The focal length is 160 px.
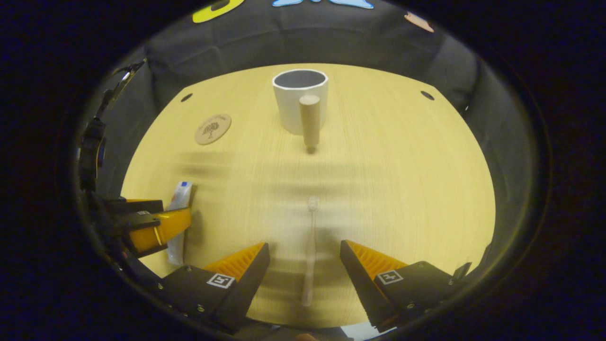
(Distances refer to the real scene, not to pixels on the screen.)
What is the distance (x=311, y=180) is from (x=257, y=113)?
0.657 feet

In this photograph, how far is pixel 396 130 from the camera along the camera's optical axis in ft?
0.815

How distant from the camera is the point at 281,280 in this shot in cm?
15.2

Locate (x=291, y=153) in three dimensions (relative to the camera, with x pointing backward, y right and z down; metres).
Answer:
(-0.236, -0.019, -0.038)

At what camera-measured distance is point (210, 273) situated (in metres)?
0.067

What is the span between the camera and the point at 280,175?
0.220 meters

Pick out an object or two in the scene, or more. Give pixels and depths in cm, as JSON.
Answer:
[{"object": "coaster", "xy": [213, 129], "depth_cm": 27.1}, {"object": "wooden handle", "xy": [309, 120], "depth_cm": 16.5}, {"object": "white cup", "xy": [299, 100], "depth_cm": 14.7}, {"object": "pale toothbrush", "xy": [309, 255], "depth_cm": 16.6}]

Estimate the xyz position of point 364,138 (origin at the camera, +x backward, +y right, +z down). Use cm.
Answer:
(-24.3, 10.5, -7.2)

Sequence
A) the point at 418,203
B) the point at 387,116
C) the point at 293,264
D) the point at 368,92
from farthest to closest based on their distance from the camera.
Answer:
1. the point at 368,92
2. the point at 387,116
3. the point at 418,203
4. the point at 293,264

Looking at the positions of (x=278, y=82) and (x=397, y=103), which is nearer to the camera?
(x=278, y=82)

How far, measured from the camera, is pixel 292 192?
0.682ft

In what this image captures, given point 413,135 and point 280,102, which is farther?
point 413,135

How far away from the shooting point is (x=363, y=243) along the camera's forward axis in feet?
0.557

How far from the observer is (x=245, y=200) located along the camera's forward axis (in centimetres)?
20.5

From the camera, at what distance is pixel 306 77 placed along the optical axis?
202mm

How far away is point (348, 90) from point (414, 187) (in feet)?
0.951

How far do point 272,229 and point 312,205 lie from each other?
0.065 metres

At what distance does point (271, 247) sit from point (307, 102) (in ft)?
0.665
